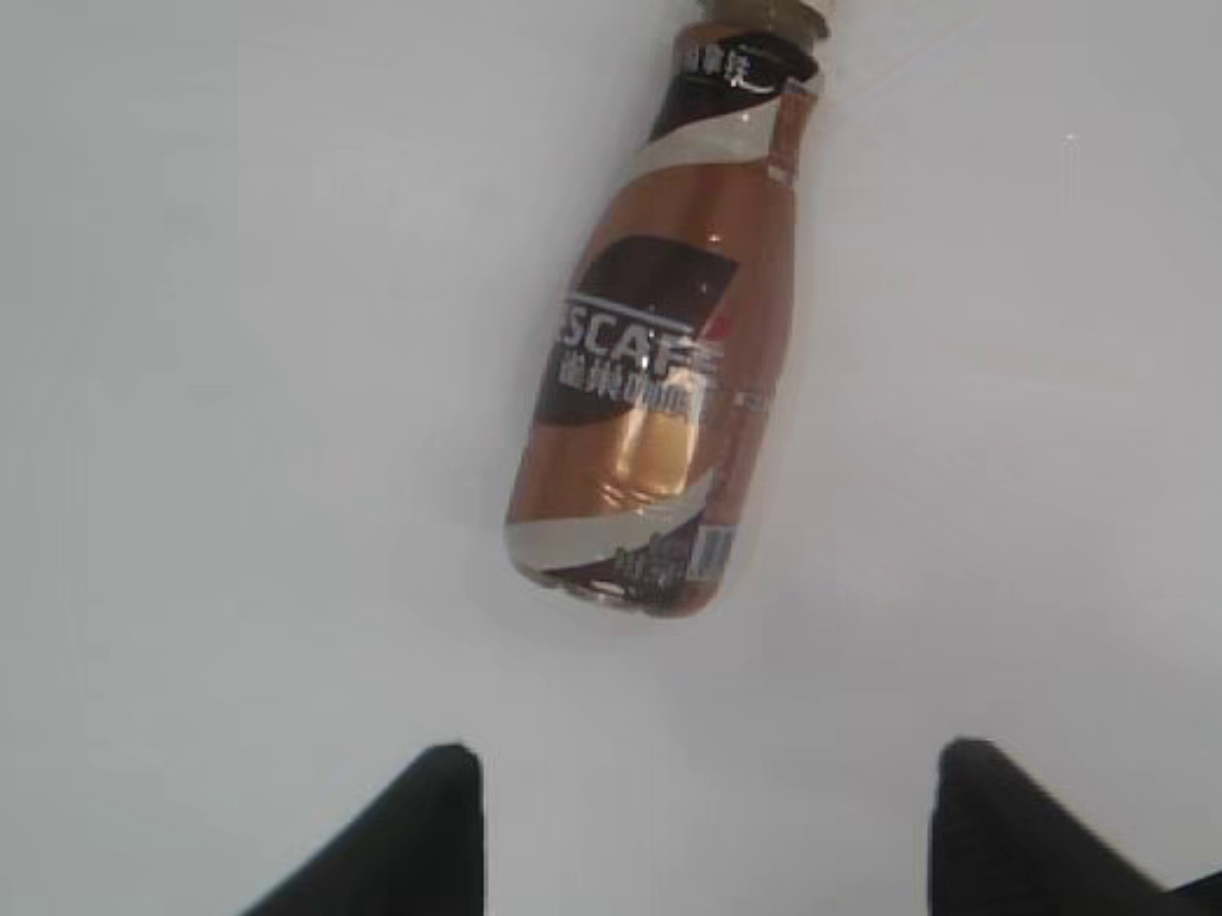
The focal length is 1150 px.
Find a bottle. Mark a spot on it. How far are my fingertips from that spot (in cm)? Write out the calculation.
Where the fingertips would meet: pixel (709, 826), depth ≈ 12.0 cm
Bottle: pixel (674, 325), depth ≈ 26.3 cm
Ahead = object depth - fingertip depth = 26.3 - 12.0 = 14.3 cm
Right of the fingertips ≈ -0.5 cm
Down from the fingertips ≈ -7.7 cm
Total distance = √(ahead² + right² + down²) = √(14.3² + (-0.5)² + (-7.7)²) = 16.2 cm
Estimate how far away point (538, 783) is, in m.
0.34
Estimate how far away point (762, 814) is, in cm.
34.3
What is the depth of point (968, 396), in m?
0.33
